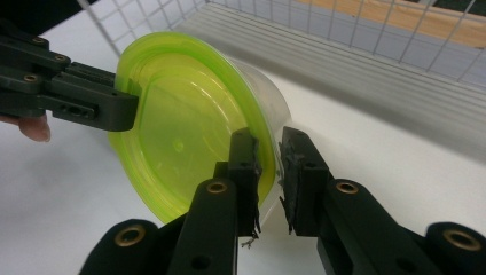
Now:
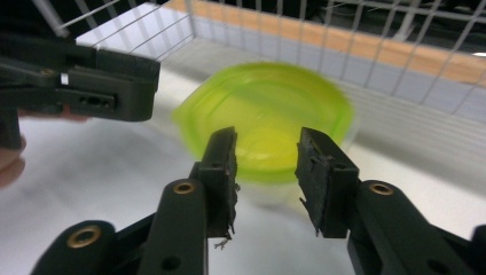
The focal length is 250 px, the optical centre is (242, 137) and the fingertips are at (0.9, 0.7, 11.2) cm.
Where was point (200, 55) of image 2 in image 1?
[213, 21]
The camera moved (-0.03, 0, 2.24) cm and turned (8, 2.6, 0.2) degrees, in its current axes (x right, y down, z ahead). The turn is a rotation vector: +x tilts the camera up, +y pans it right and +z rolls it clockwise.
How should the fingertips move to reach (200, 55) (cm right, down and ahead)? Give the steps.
In image 1: (213, 21)
Lens distortion: small
With the camera's turn undone = (213, 21) rotated by (-8, -2.6, -0.2) degrees = (203, 61)
Disparity in y = 61 - 55 = 6 px, too small to triangulate
Depth by eye ≈ 32.1 cm
Right of the camera = (x - centre x) × depth / focal length = (200 - 242) × 32.1 / 250 = -5.4 cm
Down from the camera = (y - centre y) × depth / focal length = (55 - 137) × 32.1 / 250 = -10.5 cm
From the fingertips = (right, down, depth) - fingertips = (-5.4, -10.5, 32.1) - (0.9, 0.7, 11.2) = (-6.3, -11.2, 20.9) cm
Would the fingertips close on that exact spot? no
